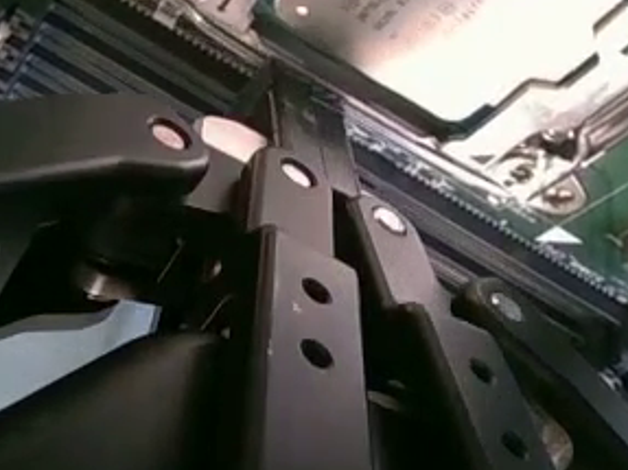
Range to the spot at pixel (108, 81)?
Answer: I'd estimate 16.4 cm.
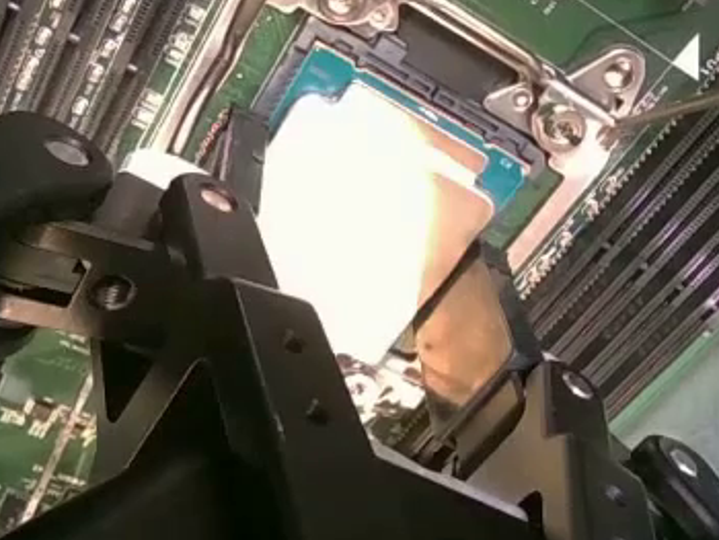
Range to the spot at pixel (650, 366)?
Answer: I'd estimate 18.3 cm.
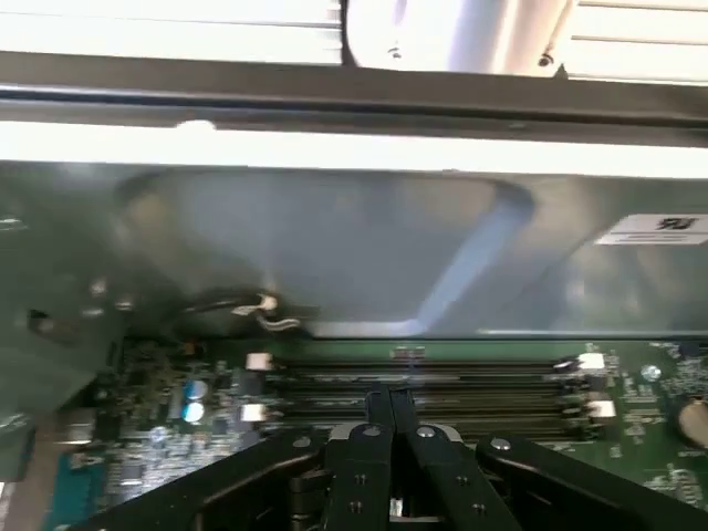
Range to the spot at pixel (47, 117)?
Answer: I'd estimate 6.4 cm.
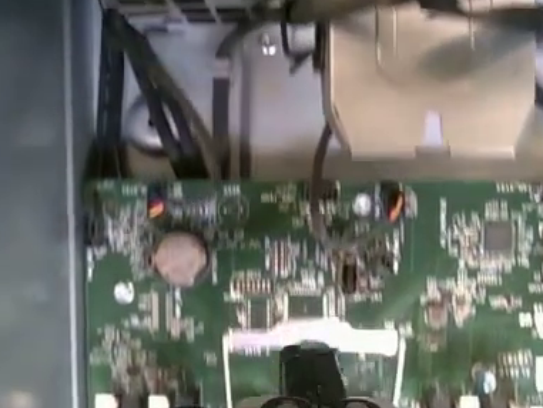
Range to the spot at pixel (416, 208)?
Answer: I'd estimate 21.8 cm.
